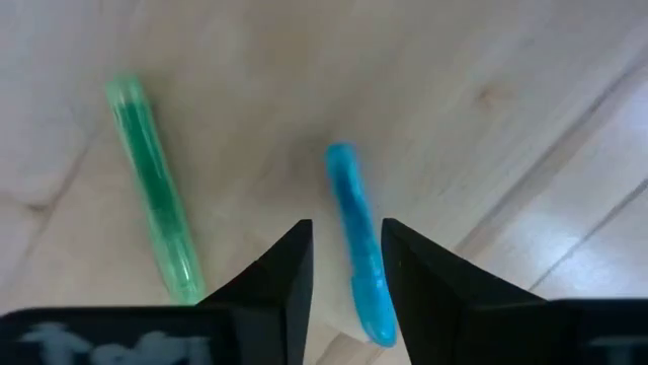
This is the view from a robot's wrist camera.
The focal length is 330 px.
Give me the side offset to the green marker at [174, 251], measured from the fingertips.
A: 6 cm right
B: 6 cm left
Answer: B
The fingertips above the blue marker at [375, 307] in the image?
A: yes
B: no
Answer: A
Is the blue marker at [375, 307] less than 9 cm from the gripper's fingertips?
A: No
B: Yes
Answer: B
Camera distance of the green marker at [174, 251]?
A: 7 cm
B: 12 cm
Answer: B
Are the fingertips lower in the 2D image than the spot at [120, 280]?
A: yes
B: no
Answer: B
